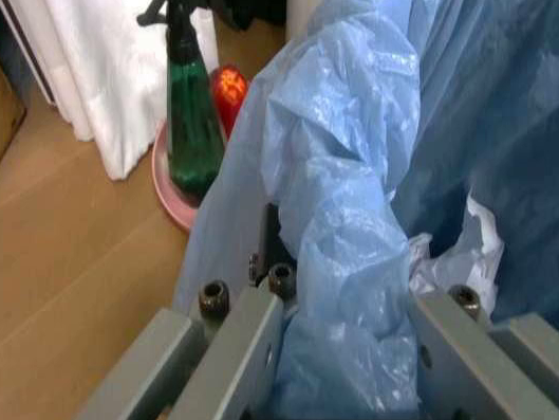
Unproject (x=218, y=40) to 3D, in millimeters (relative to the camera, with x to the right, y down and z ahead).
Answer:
(-109, -227, 602)

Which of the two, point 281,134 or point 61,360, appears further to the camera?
point 61,360

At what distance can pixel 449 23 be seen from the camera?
6.22 inches

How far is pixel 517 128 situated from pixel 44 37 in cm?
46.4

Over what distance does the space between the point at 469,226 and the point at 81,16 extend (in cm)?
37.8

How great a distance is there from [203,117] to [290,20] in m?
0.194

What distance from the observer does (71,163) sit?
47.5 cm

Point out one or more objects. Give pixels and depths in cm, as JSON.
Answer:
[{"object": "green spray bottle", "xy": [192, 113], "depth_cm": 37.4}, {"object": "pink dish", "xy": [172, 186], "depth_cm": 44.4}]

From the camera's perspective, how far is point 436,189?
0.762 feet

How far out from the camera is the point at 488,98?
0.193 m

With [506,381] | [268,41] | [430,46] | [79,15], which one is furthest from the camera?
[268,41]

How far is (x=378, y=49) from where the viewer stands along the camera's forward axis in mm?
110

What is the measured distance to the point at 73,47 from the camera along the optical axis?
342 millimetres

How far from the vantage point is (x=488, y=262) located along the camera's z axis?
0.747 feet

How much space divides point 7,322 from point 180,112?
0.847 feet

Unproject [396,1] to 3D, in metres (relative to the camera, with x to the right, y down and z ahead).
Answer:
(0.044, -0.059, 0.125)

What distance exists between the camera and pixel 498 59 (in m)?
0.179

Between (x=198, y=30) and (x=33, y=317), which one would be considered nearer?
(x=33, y=317)
